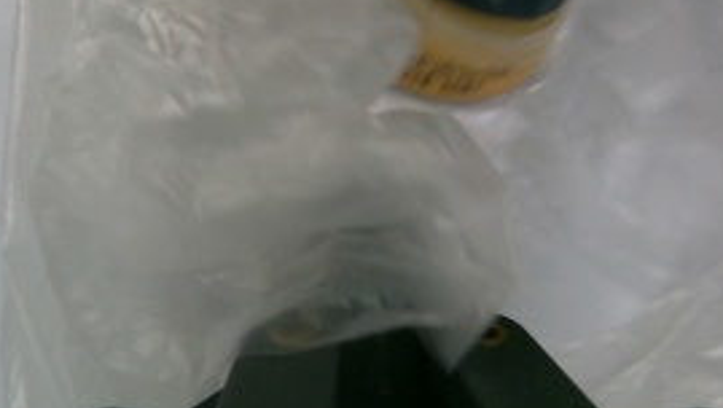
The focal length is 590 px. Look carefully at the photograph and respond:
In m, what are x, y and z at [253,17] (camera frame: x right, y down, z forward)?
(-0.030, -0.052, 0.161)

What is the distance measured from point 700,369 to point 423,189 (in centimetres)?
7.2

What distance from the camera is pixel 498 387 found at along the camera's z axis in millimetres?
64

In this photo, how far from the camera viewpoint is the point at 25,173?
0.381ft

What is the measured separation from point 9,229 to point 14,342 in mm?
25

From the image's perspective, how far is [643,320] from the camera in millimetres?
145

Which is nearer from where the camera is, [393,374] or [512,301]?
[393,374]

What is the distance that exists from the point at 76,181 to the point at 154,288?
0.100ft

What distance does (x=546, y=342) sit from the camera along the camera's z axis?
0.421 ft

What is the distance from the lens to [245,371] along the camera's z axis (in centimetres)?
6.6

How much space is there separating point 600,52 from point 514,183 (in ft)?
0.210

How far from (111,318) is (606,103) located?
0.497 feet

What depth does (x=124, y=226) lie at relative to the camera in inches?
4.63

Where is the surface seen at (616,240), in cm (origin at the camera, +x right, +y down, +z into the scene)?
(6.7, 1.0, 16.2)

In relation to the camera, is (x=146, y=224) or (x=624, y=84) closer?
(x=146, y=224)

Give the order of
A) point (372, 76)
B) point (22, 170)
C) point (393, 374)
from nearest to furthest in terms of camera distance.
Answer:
1. point (393, 374)
2. point (22, 170)
3. point (372, 76)

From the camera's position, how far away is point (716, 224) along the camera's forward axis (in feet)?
0.564

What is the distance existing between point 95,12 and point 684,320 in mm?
173

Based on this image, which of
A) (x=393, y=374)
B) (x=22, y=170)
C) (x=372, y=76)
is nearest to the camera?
(x=393, y=374)

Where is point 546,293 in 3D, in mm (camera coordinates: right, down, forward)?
(42, 20, 138)

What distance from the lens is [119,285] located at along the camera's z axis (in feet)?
0.365

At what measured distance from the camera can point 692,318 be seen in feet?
0.505

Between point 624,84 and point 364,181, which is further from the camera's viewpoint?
point 624,84
